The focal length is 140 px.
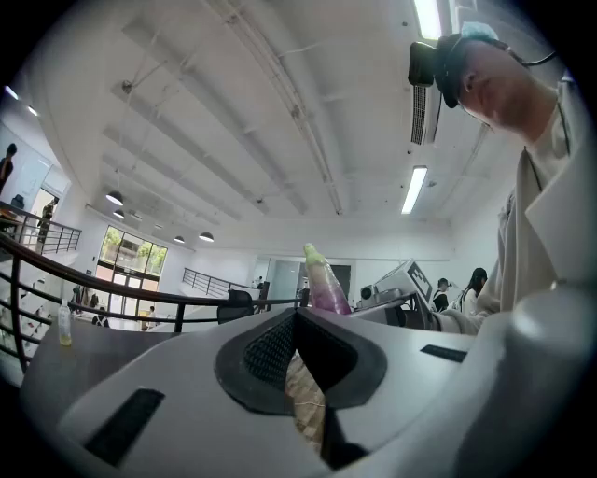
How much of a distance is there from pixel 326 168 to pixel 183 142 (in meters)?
3.286

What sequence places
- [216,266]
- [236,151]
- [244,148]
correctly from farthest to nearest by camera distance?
[216,266] → [236,151] → [244,148]

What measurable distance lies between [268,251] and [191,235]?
5.142 meters

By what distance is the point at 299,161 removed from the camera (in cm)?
268.7

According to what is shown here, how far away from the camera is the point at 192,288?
5.638 meters

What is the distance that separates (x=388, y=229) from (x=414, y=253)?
0.875m

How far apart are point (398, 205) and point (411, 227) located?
645 mm

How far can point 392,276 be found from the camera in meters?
0.180

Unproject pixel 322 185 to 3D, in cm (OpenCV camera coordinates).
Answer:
(64.2, -119.1, 316.2)

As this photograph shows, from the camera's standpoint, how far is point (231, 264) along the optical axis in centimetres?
531.7

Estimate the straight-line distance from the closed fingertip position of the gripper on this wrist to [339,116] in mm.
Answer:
2381

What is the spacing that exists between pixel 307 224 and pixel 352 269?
7.474ft

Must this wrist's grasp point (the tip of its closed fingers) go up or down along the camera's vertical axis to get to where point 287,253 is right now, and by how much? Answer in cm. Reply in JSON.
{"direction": "down", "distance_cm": 48.8}

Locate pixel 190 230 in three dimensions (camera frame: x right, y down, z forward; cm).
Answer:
(-566.8, -30.6, 660.6)

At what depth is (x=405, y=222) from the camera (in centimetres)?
304.7

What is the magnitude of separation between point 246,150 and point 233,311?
8.806 ft

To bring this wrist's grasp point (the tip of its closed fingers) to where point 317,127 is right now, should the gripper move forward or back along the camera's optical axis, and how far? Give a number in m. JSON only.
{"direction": "forward", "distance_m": 1.633}

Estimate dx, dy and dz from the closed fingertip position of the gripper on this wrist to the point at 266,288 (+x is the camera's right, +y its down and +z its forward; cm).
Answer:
(-88.8, 158.1, 398.8)

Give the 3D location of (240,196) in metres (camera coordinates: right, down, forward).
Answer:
(-1.743, -1.251, 4.207)

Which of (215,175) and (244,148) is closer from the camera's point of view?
(244,148)

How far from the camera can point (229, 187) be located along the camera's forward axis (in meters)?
3.832

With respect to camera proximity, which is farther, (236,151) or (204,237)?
(204,237)

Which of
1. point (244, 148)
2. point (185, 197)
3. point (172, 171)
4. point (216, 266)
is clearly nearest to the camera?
point (244, 148)

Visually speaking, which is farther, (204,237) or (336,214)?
(204,237)

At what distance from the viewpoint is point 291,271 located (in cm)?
564.3

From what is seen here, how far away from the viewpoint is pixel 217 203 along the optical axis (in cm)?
464.8

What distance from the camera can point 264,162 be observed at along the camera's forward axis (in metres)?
2.779
